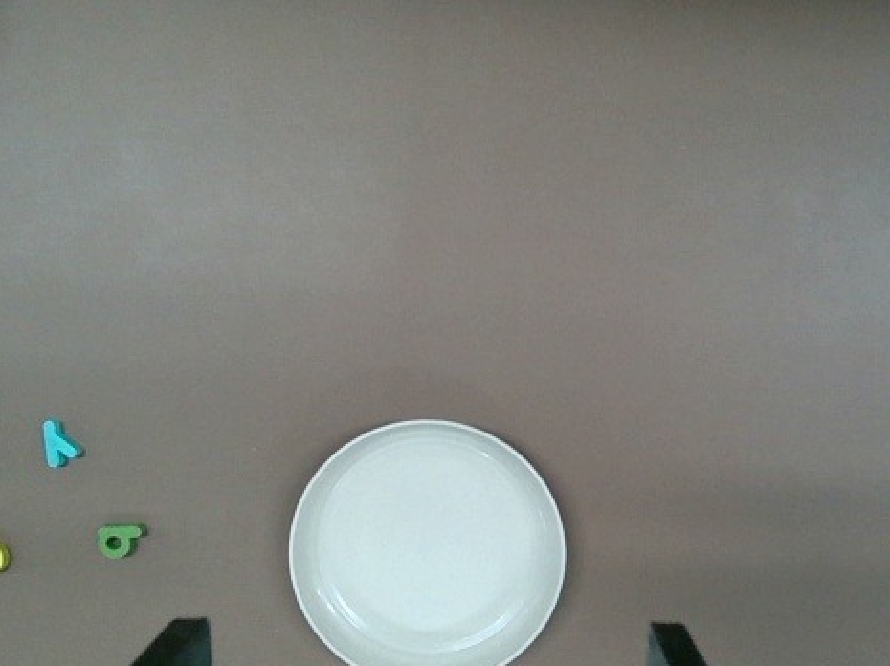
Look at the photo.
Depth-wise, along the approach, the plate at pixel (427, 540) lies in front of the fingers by 38 cm.
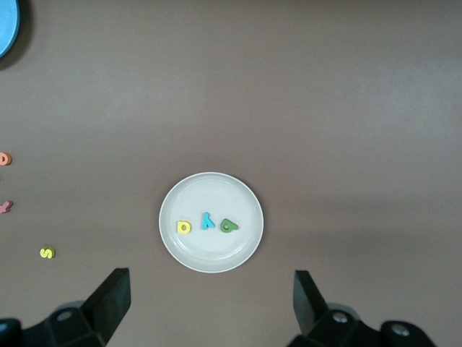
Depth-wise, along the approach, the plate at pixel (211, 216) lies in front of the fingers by 38 cm.
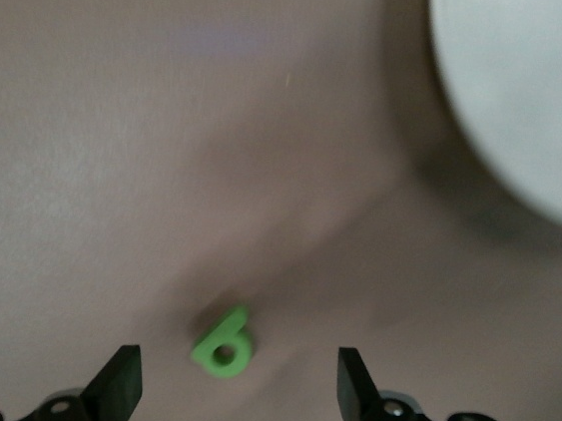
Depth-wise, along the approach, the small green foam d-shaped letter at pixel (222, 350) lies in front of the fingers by 2 cm.
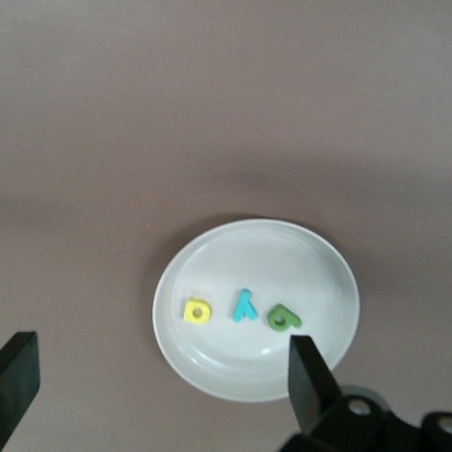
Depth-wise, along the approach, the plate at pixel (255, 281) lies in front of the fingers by 25 cm.
